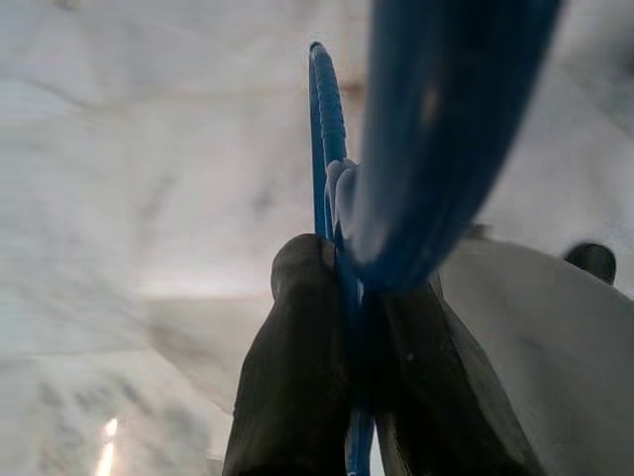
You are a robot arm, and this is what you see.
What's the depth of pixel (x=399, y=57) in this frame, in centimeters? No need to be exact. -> ~8 centimeters
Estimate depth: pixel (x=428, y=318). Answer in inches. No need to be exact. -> ~3 inches
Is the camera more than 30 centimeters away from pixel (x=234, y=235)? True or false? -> true
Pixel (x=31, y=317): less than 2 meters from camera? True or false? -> true
